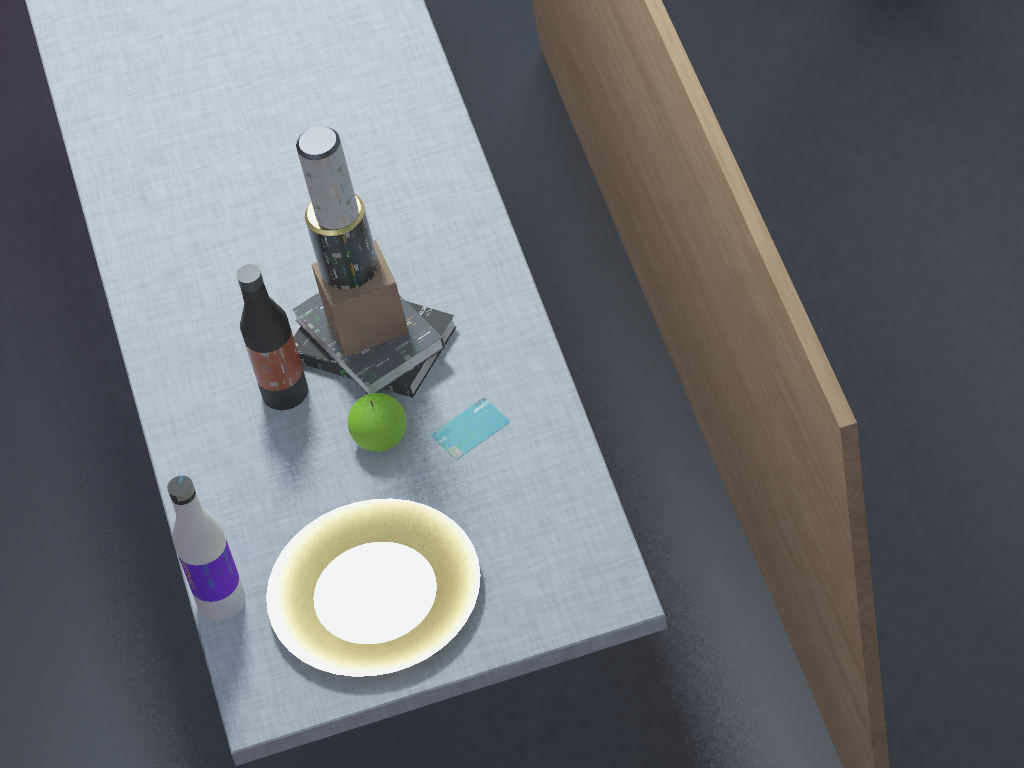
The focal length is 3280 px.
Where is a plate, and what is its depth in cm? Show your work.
Location: (373, 587)
Endpoints: (268, 587), (478, 587)
Span in the image = 478 - 268 = 210 px
Physical span ~ 25.6 cm
Depth = focal length * physical span / span in the image = 3280 * 25.6 / 210 = 399.8 cm
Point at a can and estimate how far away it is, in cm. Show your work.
Location: (327, 177)
Endpoints: (306, 184), (348, 172)
Span in the image = sqrt((348 - 306)**2 + (184 - 172)**2) = 44 px
Physical span ~ 5.2 cm
Depth = focal length * physical span / span in the image = 3280 * 5.2 / 44 = 387.6 cm
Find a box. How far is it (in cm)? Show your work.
Location: (364, 310)
Endpoints: (325, 311), (396, 285)
Span in the image = sqrt((396 - 325)**2 + (311 - 285)**2) = 76 px
Physical span ~ 9.4 cm
Depth = focal length * physical span / span in the image = 3280 * 9.4 / 76 = 405.7 cm
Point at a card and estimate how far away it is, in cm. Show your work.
Location: (470, 428)
Endpoints: (443, 447), (497, 409)
Span in the image = sqrt((497 - 443)**2 + (447 - 409)**2) = 66 px
Physical span ~ 8.4 cm
Depth = focal length * physical span / span in the image = 3280 * 8.4 / 66 = 417.5 cm
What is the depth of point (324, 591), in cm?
394.6
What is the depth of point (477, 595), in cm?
389.4
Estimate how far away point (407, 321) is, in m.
4.140
